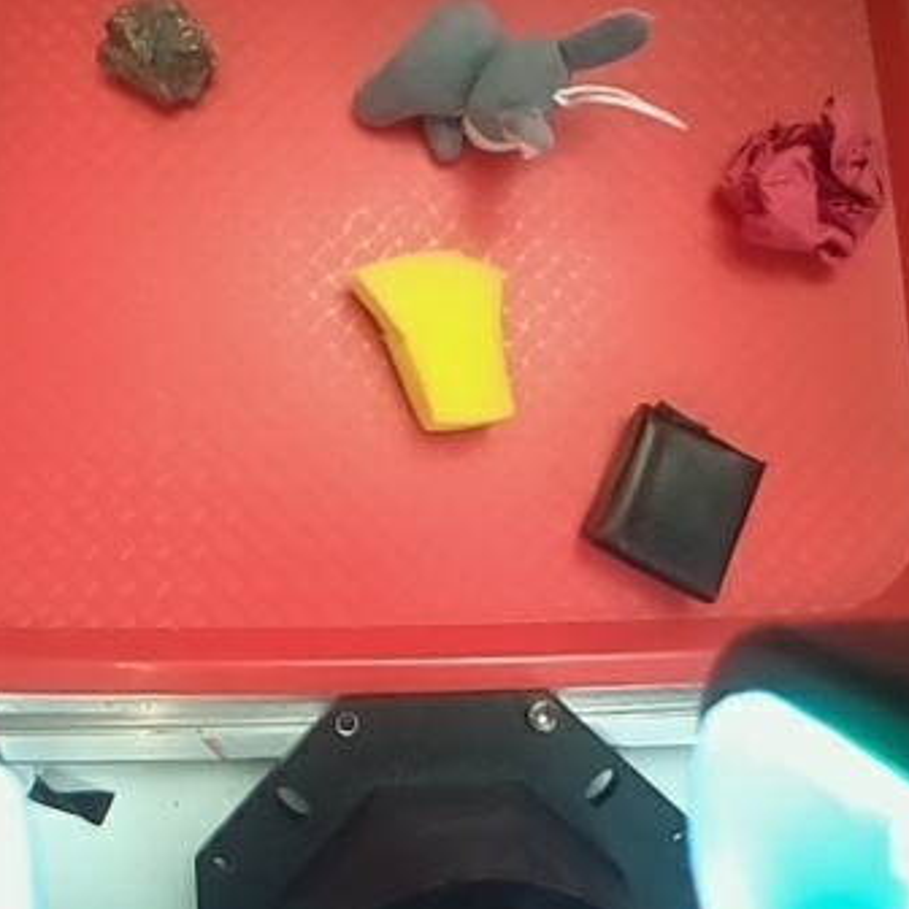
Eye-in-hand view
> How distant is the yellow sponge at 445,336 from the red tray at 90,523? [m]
0.127m
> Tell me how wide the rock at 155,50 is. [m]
0.037m
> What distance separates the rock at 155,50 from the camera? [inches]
11.2in
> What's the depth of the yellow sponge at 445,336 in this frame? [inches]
10.3in
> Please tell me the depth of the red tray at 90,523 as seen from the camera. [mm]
283mm
